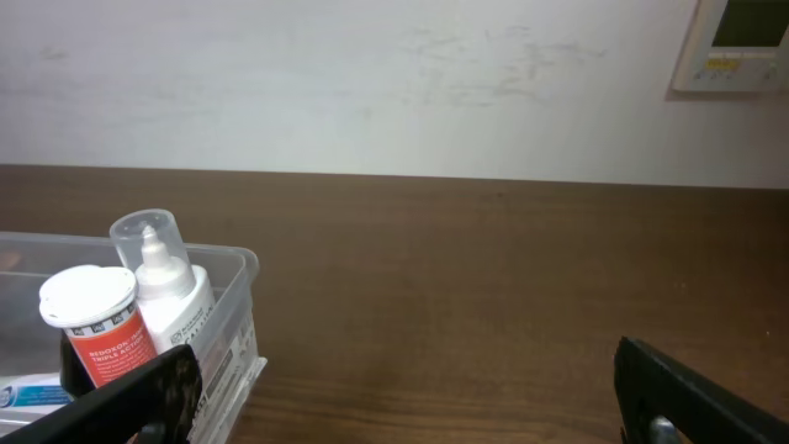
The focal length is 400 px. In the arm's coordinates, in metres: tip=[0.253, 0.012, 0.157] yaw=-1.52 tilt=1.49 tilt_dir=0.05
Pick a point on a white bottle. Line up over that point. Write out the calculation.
White bottle: at (174, 294)
Going straight down, the gripper lands: below the image
Error right in the image ≈ -0.117 m
Error up in the image ≈ 0.103 m
Image right, in the arm's axes = (cos(yaw), sin(yaw)) = (cos(-1.52), sin(-1.52)) = (0.051, -0.999)
Image up, in the arm's axes = (-sin(yaw), cos(yaw)) = (0.999, 0.051)
Move = error right × image right + error up × image up = -0.117 × (0.051, -0.999) + 0.103 × (0.999, 0.051) = (0.097, 0.122) m
Target = tip + move = (0.253, 0.012) + (0.097, 0.122) = (0.350, 0.134) m
Distance to move = √(0.097² + 0.122²) = 0.156 m
Lined up already (within 0.02 m)? 0.156 ≥ 0.02, so no
